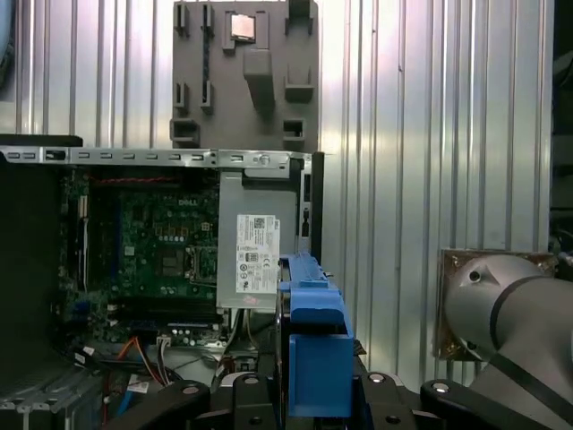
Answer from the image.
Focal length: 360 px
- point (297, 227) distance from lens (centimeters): 35
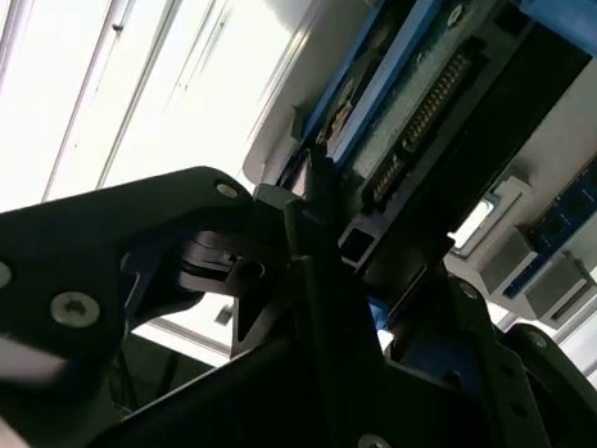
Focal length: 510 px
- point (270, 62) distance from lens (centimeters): 25
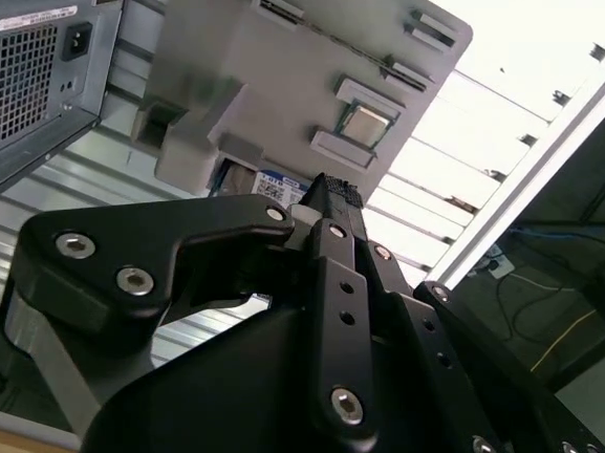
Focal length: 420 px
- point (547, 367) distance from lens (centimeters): 171
